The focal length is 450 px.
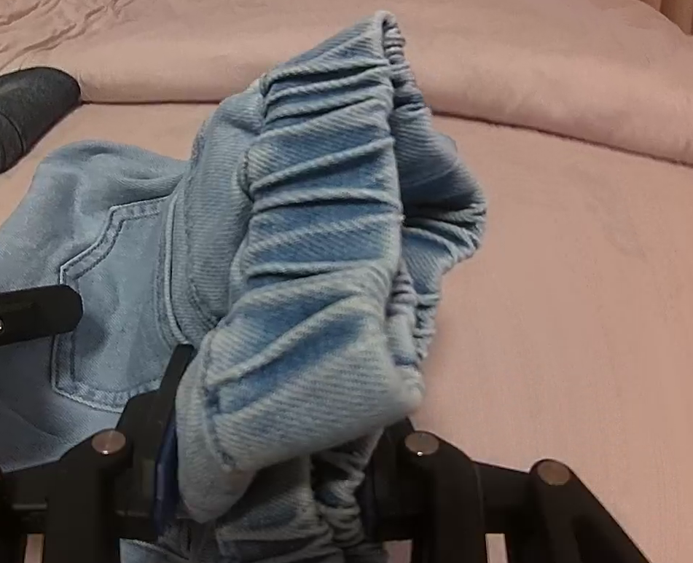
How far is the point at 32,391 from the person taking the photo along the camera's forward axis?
141 mm

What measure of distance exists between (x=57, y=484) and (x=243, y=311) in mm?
46

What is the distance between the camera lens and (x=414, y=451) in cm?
8.2

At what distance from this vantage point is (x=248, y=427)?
0.069m

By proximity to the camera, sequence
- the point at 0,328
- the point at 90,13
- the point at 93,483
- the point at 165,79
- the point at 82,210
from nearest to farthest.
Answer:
the point at 93,483 → the point at 0,328 → the point at 82,210 → the point at 165,79 → the point at 90,13

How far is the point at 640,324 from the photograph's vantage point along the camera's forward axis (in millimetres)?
260

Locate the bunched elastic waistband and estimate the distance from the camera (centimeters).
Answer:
(331, 279), 7.5 centimeters

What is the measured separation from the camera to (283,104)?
3.52 inches

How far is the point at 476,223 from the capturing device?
0.114 meters

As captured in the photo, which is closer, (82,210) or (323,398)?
(323,398)

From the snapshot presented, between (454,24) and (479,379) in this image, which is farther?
(454,24)

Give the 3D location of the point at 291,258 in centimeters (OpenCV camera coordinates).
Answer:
(-1.0, -0.4, 7.9)

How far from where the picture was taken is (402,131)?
91 mm

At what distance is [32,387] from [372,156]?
6.02 inches

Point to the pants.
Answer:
(113, 264)

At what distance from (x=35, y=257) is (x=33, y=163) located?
1.130ft

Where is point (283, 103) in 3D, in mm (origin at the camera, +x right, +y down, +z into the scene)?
(-12, -37, 89)

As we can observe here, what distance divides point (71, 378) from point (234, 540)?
4.10 inches

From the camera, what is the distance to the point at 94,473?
0.064m
